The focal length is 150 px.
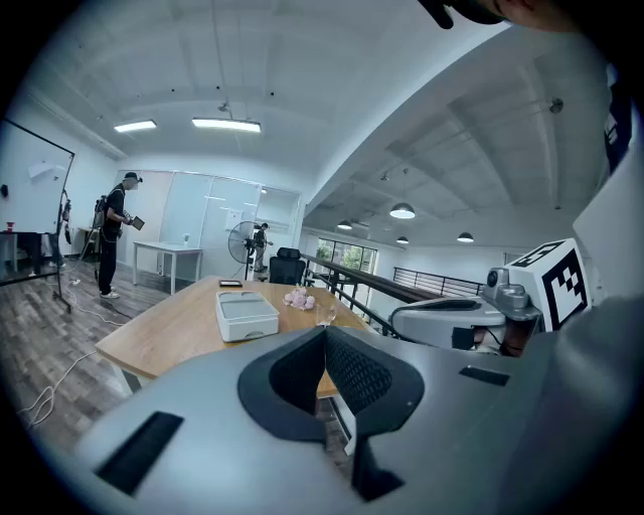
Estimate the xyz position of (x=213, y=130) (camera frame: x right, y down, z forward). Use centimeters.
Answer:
(-244.2, -282.3, 239.2)

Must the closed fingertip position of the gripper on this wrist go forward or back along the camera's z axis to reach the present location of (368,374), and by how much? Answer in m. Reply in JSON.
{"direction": "back", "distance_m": 0.047}

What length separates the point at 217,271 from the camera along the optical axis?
310.4 centimetres

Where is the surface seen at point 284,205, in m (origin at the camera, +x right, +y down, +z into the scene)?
(-1.089, -1.421, 4.134)

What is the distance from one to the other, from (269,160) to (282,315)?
12.737 ft

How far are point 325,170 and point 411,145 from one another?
5.992ft

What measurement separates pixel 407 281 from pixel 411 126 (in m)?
6.47

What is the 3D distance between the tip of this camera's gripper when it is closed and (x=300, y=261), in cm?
225.1

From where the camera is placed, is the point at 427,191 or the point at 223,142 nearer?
the point at 223,142

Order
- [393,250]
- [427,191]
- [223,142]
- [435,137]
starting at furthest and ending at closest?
[393,250] > [427,191] > [223,142] > [435,137]

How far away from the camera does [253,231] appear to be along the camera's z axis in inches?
129.86

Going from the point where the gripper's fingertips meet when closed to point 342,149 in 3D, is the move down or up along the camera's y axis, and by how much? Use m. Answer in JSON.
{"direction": "up", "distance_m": 1.546}

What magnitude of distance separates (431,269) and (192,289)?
6.88 m

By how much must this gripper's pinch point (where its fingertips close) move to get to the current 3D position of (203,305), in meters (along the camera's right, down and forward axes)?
(-0.569, 0.181, 0.484)

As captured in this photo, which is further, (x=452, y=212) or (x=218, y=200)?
(x=452, y=212)

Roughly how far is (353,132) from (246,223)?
279.3 centimetres

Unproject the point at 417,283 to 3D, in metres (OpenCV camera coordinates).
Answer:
(4.019, 1.174, 5.846)

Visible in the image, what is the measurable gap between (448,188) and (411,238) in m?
3.01

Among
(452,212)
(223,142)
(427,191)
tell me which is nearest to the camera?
(223,142)

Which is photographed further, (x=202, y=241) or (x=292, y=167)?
(x=292, y=167)

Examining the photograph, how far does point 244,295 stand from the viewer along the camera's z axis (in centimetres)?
63.0

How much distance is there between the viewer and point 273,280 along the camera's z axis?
6.910 feet

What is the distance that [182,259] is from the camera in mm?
2715

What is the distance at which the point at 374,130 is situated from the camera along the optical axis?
1128mm

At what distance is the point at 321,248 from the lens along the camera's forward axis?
6.05 meters

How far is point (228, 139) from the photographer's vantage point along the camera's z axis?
8.958 ft

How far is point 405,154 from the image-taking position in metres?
2.69
